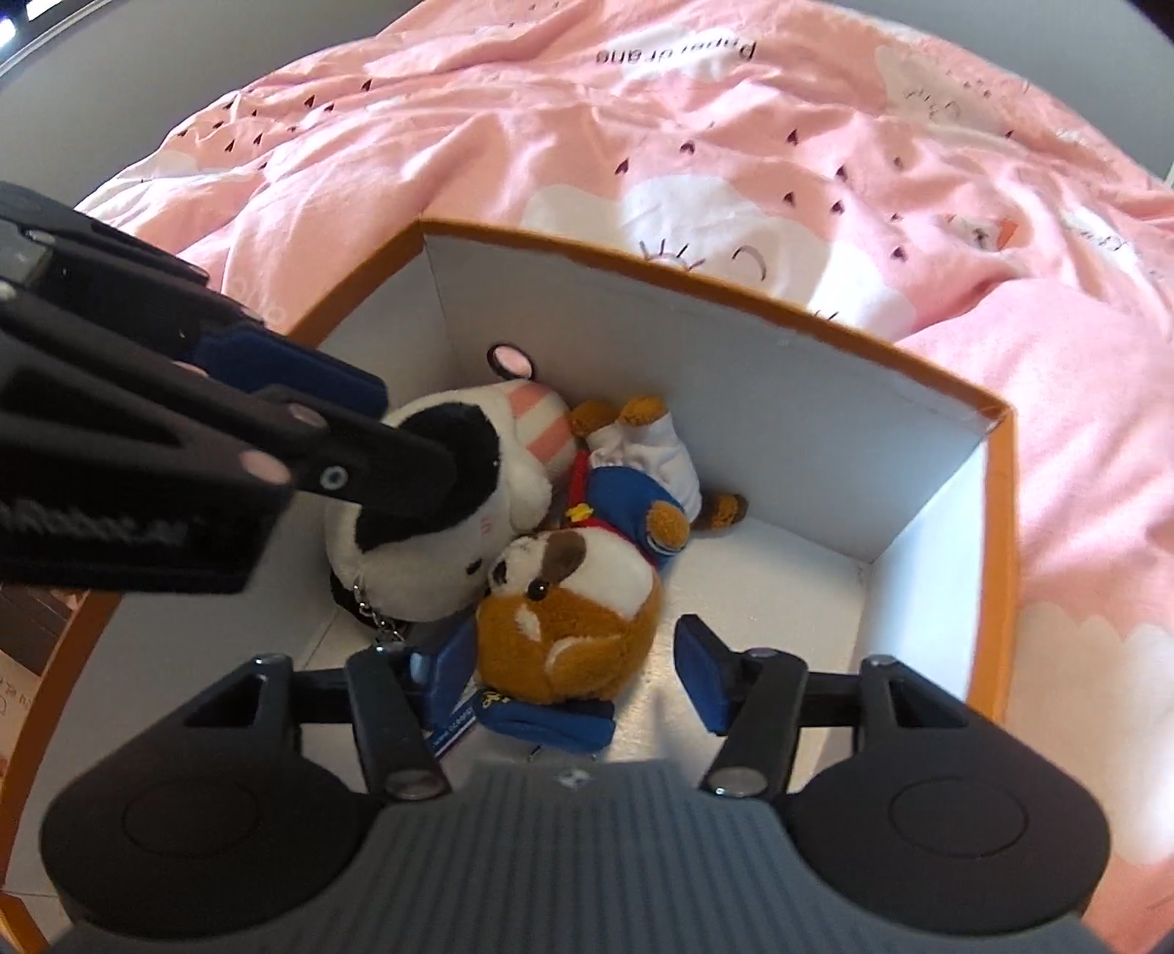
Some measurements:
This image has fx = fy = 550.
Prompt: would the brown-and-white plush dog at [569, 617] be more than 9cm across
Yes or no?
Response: no

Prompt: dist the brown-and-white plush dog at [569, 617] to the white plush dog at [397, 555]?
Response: 5.6cm

